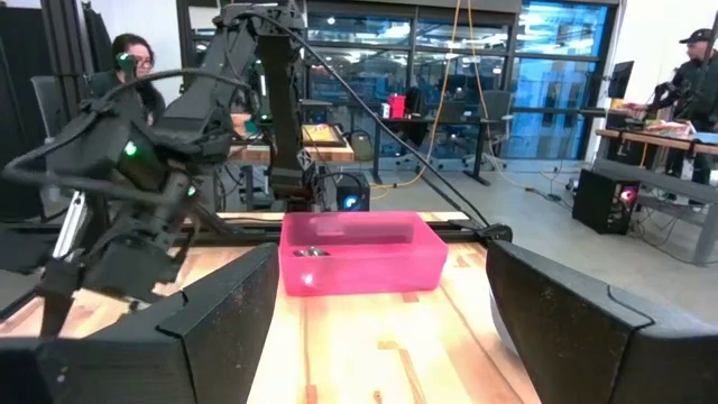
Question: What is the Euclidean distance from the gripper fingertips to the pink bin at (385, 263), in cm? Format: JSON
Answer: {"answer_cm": 43.4}

